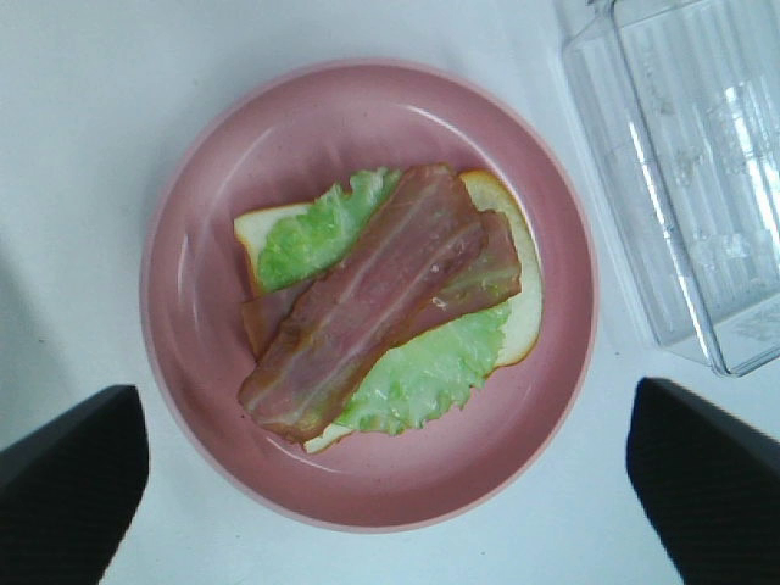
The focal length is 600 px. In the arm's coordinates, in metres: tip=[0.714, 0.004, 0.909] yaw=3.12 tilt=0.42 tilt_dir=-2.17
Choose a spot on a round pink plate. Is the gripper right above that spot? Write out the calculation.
Round pink plate: at (329, 121)
Going straight down, the gripper lands at: (303, 335)
Gap right in the picture ≈ 0.014 m
Gap up in the picture ≈ 0.096 m
Picture right, in the arm's axes = (cos(yaw), sin(yaw)) = (cos(3.12), sin(3.12)) = (-1.000, 0.022)
Picture up, in the arm's axes = (-sin(yaw), cos(yaw)) = (-0.022, -1.000)
Move = gap right × picture right + gap up × picture up = 0.014 × (-1.000, 0.022) + 0.096 × (-0.022, -1.000) = (-0.016, -0.096) m
Goal = tip + move = (0.714, 0.004) + (-0.016, -0.096) = (0.698, -0.092) m
Distance to move = √((-0.016)² + (-0.096)²) = 0.097 m
Lined up (within 0.02 m)? 0.097 ≥ 0.02, so no
